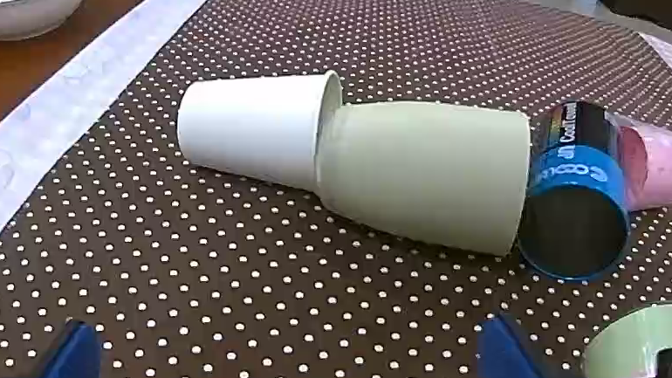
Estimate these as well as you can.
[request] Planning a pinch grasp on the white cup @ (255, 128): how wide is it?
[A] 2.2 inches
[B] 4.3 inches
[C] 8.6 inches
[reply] [A] 2.2 inches
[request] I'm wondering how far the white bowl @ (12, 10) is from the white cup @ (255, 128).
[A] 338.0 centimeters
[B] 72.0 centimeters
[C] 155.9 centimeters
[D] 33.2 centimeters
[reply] [D] 33.2 centimeters
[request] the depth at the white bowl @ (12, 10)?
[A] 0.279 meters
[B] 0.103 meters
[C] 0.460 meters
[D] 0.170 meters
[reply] [C] 0.460 meters
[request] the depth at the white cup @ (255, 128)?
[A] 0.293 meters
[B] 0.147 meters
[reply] [A] 0.293 meters
